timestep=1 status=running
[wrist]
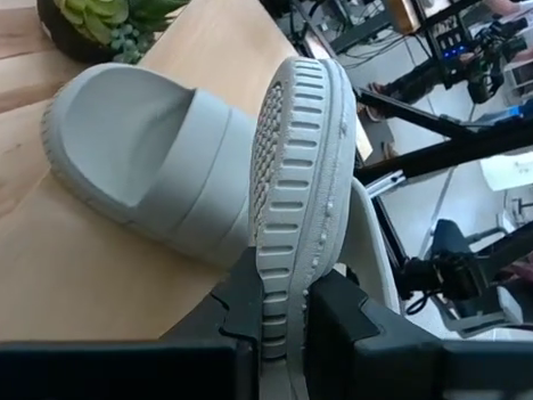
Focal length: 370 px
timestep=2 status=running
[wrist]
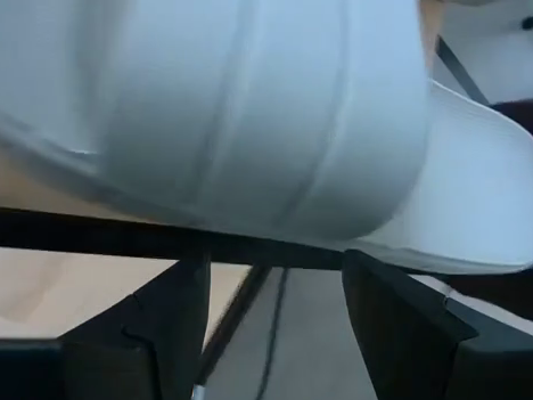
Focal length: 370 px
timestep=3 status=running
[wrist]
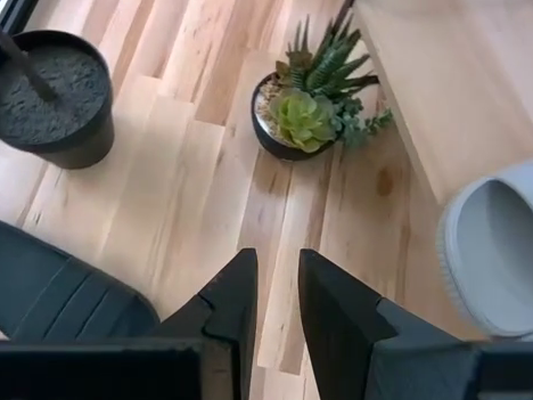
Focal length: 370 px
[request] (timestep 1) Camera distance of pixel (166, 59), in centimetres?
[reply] I'd estimate 27.6 cm.
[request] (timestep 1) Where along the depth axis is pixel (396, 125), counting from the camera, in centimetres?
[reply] Estimated at 341.2 cm.
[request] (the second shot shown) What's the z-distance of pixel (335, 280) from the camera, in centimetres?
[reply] Depth: 148.2 cm.
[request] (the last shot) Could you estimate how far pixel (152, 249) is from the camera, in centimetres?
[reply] About 38.0 cm.
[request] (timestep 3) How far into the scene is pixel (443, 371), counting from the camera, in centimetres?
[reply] Looks like 4.3 cm.
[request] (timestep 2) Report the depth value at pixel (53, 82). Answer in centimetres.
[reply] The depth is 8.2 cm.
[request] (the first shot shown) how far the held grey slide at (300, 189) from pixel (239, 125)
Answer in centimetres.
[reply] roughly 14.2 cm
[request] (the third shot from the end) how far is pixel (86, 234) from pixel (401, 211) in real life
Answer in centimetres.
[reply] Somewhere around 298.6 cm.
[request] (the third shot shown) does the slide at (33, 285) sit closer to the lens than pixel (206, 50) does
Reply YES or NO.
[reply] YES
